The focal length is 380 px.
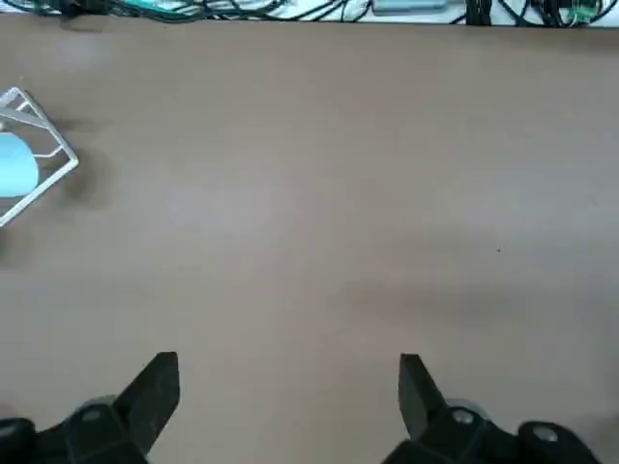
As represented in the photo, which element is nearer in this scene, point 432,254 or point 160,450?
point 432,254

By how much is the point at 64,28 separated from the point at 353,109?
16.85 inches

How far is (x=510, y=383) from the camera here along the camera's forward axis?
1.691 feet

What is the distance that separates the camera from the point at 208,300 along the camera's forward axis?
0.535 m

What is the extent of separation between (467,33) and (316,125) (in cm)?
23.5

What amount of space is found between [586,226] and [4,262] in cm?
82.8

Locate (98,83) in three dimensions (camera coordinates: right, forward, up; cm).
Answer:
(-30.4, 53.1, 22.0)

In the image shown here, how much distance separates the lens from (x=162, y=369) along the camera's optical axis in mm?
125

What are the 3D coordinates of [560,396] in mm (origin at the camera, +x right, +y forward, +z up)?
(343, 512, -220)

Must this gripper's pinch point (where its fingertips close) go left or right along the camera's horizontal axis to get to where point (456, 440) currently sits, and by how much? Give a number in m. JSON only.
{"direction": "right", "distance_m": 0.042}

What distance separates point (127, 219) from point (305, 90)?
312 mm

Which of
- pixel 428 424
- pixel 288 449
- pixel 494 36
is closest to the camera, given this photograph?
pixel 428 424

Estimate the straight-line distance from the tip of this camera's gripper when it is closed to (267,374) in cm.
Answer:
41.0

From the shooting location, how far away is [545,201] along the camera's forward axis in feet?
1.646

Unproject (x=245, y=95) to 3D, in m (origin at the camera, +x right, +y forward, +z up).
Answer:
(-0.092, 0.519, 0.198)

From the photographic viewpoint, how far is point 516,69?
1.629 feet

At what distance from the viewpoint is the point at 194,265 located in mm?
534

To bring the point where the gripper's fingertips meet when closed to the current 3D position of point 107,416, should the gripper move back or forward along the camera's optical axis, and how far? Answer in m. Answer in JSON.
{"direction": "back", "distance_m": 0.060}

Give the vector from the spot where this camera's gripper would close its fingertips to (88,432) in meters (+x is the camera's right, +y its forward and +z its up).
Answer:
(-0.045, -0.067, 0.004)

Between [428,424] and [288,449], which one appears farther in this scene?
[288,449]

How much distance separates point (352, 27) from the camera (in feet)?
1.663

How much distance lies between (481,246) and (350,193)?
0.191m

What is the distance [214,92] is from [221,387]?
1.377ft

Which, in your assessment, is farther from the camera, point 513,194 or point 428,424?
point 513,194

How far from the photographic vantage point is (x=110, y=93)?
1.740 feet

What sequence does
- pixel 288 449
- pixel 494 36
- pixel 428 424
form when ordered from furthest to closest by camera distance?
pixel 288 449 → pixel 494 36 → pixel 428 424

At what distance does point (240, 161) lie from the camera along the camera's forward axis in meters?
0.524
